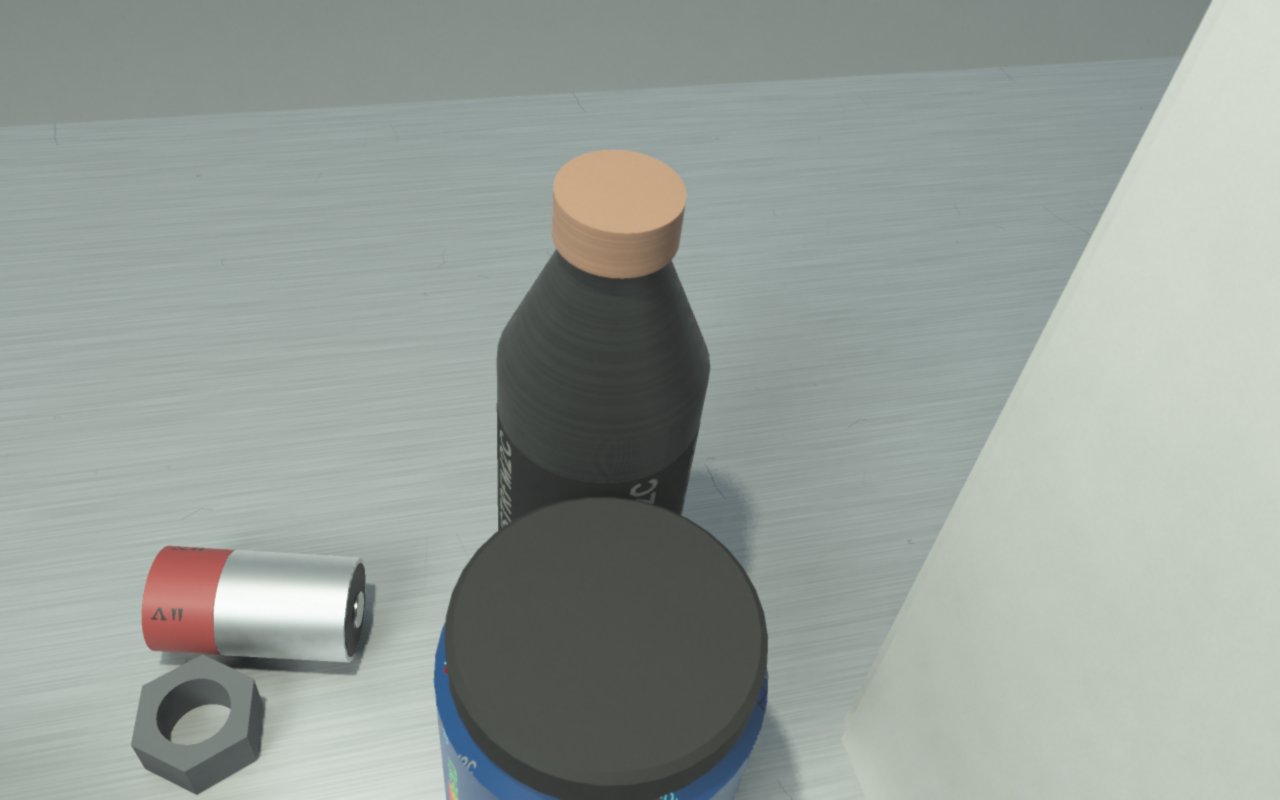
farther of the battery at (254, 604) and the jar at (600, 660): the battery
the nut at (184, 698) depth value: 0.336 m
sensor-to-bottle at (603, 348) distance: 0.258 m
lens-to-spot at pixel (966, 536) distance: 0.261 m
